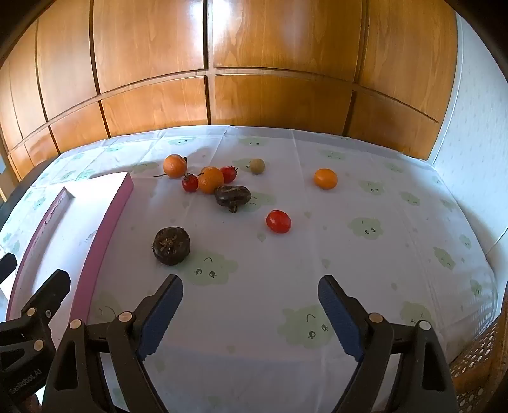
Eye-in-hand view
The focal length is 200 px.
- How wide do my fingers need to spread to hold the red tomato near 277,220? Measure in metres.
- About 0.031 meters
- Find the distance between the orange near 325,178 and the camera. Measure in metres.
- About 0.288 meters
- Depth reading at the dark round fruit near 171,243? Measure in metres.
- About 0.194 meters
- depth from camera for the red tomato near 277,220
Measure in metres.
- About 0.233 meters
